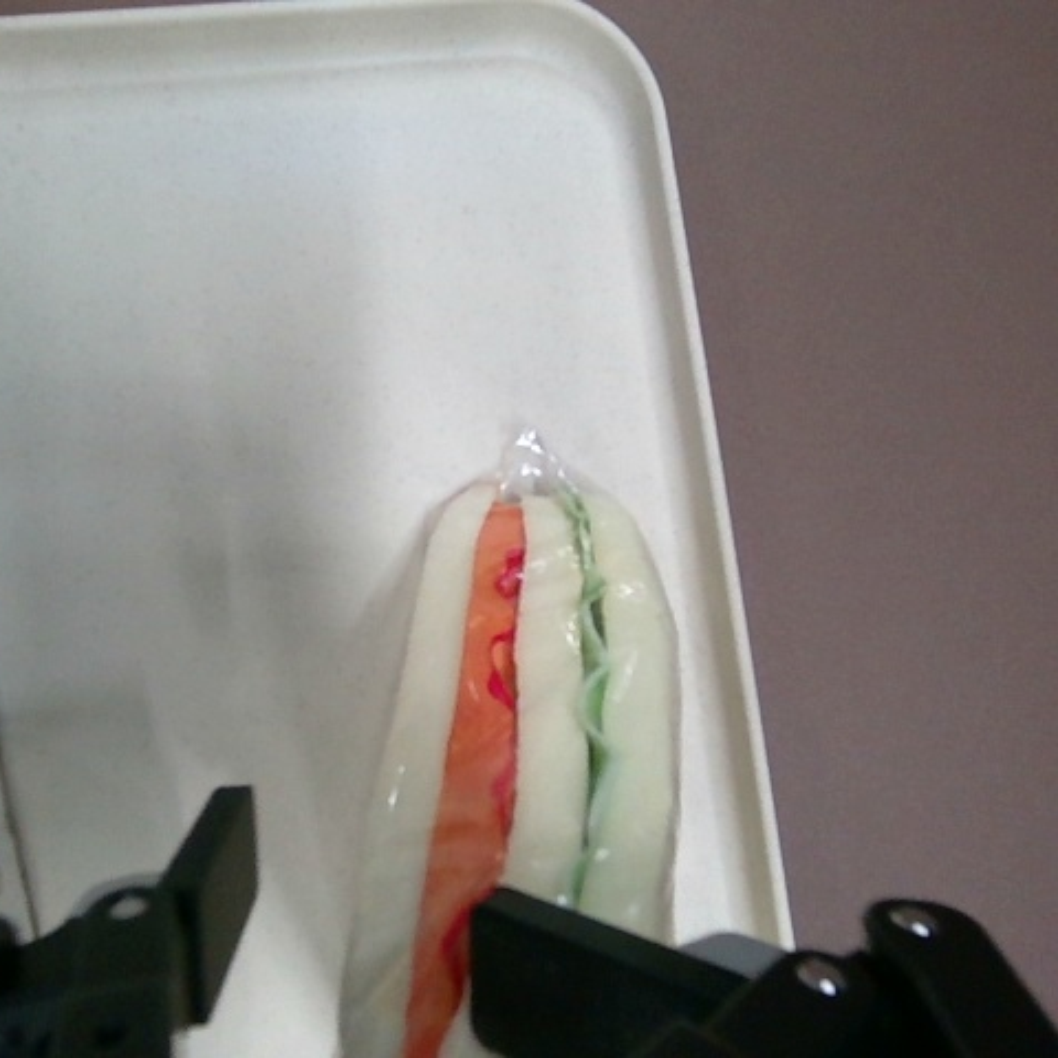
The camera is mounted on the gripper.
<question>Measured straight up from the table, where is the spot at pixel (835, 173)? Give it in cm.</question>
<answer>0</answer>
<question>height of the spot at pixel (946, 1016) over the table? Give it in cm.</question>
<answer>12</answer>
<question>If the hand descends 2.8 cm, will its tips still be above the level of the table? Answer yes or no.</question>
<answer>Yes.</answer>
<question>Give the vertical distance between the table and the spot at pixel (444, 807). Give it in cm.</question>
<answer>5</answer>
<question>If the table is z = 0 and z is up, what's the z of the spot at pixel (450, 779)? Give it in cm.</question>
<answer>5</answer>
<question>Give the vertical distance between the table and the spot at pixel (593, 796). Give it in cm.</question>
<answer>5</answer>
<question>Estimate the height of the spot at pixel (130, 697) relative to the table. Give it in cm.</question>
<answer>0</answer>
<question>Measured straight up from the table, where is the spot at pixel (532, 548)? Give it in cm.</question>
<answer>3</answer>
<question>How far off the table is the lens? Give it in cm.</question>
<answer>20</answer>
